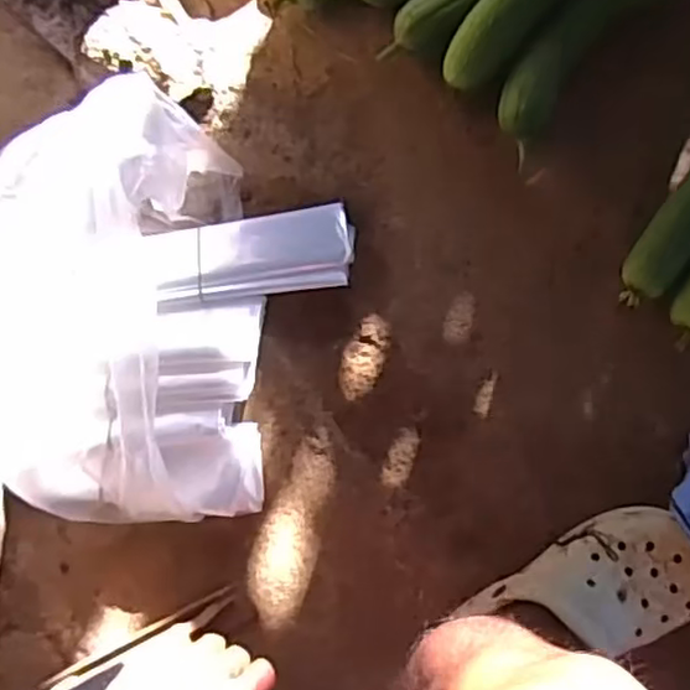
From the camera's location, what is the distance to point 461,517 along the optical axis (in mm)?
681

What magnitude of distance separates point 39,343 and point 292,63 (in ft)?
1.13

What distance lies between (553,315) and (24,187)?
46.2 centimetres

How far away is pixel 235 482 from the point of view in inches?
27.43

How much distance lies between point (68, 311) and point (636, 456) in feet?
1.69

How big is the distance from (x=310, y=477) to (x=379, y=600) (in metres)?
0.13

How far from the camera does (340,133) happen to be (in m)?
0.74

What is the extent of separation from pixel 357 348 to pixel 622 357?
0.25 m

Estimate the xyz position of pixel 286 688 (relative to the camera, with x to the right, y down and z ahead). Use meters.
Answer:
(-0.048, 0.319, 0.707)

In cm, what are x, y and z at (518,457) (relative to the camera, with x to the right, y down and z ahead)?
(16.4, 10.5, 67.3)

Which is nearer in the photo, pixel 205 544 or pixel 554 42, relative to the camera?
pixel 554 42

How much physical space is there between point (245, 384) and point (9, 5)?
35.2 cm

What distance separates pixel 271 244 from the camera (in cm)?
72.6

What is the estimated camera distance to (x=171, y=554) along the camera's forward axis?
2.422 ft

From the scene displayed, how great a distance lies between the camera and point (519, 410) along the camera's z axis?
2.224 ft

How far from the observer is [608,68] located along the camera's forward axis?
25.21 inches

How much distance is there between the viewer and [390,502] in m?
0.69

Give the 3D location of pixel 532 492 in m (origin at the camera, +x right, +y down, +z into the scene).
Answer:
(0.176, 0.137, 0.667)

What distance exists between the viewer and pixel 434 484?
69.0cm
